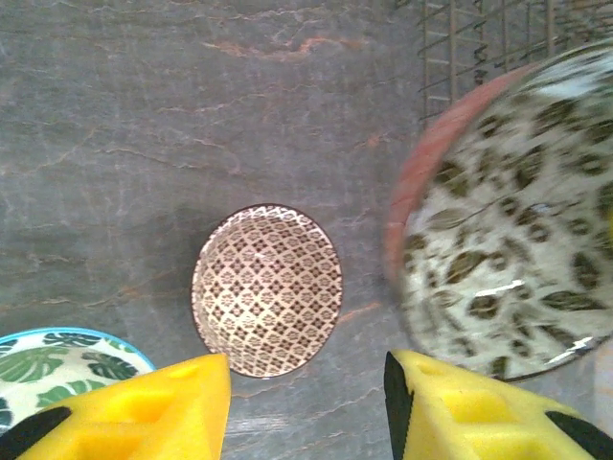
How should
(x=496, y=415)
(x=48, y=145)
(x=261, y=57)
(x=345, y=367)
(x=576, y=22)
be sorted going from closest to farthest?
(x=496, y=415) → (x=48, y=145) → (x=261, y=57) → (x=345, y=367) → (x=576, y=22)

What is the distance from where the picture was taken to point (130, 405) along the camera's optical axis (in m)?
0.072

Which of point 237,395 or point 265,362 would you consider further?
point 237,395

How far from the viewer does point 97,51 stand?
0.845ft

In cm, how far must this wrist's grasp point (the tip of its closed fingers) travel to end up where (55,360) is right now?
18.2

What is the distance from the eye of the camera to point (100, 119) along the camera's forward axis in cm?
25.7

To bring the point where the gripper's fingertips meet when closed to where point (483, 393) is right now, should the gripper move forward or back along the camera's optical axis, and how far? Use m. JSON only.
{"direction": "back", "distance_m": 0.024}

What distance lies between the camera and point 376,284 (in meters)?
0.387

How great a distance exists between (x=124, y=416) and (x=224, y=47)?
0.302 metres

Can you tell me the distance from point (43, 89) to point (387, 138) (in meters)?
0.305

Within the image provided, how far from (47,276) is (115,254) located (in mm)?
42

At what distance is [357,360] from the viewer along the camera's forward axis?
37.0 cm

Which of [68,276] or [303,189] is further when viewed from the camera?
[303,189]

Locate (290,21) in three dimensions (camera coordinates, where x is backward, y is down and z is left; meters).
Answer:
(-0.342, -0.191, 0.010)

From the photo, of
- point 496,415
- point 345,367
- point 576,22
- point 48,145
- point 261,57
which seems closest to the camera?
point 496,415

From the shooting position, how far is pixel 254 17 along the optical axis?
323 millimetres

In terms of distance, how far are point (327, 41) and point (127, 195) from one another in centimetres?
23.8

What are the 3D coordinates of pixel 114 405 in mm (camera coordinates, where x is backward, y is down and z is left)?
(-69, 32, 35)

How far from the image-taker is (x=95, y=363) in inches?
8.35

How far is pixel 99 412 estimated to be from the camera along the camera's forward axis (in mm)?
65

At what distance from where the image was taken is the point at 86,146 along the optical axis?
252mm

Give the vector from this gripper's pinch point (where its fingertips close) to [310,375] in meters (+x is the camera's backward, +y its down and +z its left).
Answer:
(-0.248, 0.096, -0.007)

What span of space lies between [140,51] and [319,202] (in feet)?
0.617

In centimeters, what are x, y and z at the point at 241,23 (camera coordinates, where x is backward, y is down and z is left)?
(-31.7, -17.6, 5.1)

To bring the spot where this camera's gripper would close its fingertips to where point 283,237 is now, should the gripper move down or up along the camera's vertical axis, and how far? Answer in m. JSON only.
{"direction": "up", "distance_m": 0.030}

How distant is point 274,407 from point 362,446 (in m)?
0.115

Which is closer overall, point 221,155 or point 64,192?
point 64,192
